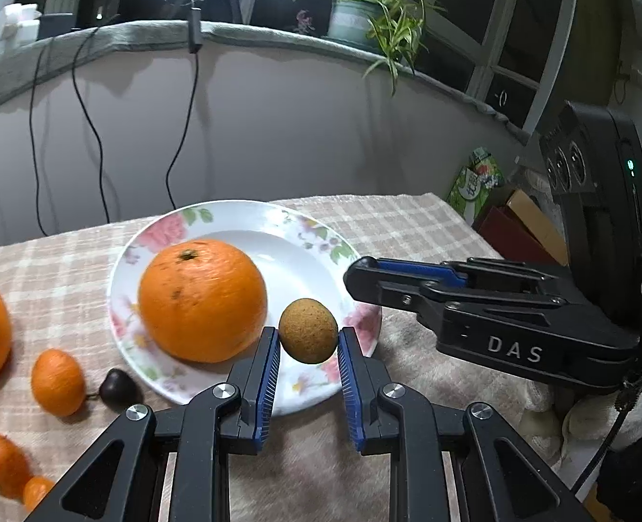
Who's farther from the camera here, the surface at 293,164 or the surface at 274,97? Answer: It's the surface at 293,164.
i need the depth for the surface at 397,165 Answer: That's 63.4 centimetres.
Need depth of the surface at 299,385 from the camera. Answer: It's roughly 14.2 centimetres from the lens.
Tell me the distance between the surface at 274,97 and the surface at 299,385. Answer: About 41.3 centimetres, straight-line.
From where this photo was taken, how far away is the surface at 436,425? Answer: It's about 6.4 centimetres away.
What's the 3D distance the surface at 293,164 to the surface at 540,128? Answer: I get 93.5 centimetres.
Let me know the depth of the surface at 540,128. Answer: Looks like 74.7 centimetres.
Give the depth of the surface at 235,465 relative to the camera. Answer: It's roughly 11.9 centimetres from the lens.
